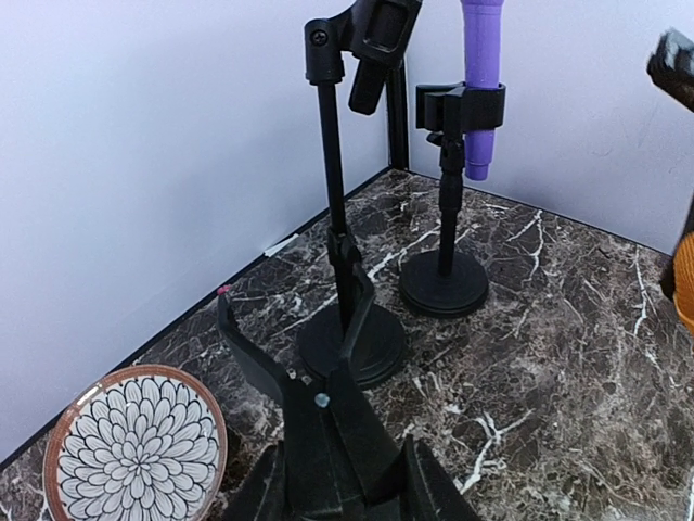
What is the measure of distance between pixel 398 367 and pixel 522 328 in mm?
146

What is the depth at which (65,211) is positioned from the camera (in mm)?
313

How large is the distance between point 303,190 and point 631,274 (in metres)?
0.509

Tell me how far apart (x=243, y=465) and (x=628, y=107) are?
26.80 inches

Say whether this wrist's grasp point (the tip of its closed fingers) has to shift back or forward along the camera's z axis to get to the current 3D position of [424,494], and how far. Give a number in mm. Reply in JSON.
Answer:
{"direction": "back", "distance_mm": 28}

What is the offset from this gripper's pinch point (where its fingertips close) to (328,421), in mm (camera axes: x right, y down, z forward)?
(-5, -12, 0)

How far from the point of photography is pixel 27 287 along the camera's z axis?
297 mm

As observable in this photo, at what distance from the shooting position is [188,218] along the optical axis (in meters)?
0.439

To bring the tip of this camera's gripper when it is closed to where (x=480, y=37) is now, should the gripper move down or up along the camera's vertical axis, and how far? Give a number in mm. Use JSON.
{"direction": "up", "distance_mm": 251}

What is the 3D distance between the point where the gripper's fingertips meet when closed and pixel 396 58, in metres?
0.204

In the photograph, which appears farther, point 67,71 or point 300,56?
point 300,56

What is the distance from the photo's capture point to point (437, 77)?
612 millimetres

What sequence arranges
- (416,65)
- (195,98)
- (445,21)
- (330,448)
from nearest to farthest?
1. (330,448)
2. (195,98)
3. (445,21)
4. (416,65)

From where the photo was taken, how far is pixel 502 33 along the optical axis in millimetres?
484

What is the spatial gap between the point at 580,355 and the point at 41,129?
1.947 feet

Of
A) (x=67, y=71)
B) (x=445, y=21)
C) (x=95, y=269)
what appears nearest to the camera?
(x=67, y=71)

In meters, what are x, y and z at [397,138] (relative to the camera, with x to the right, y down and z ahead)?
(0.120, -0.250, 0.722)

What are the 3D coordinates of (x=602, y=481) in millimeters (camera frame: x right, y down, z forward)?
(226, 187, 223)

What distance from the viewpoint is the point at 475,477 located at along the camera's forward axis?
0.846 feet

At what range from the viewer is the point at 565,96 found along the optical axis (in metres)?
0.475

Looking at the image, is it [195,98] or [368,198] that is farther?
[368,198]

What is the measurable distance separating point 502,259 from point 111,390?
499 mm

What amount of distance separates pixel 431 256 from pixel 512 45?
380 millimetres

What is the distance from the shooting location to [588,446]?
0.252 meters

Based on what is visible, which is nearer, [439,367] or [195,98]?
[439,367]

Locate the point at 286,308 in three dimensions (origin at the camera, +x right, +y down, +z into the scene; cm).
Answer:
(-6.2, 5.6, 44.3)

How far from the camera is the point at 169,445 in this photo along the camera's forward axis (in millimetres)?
299
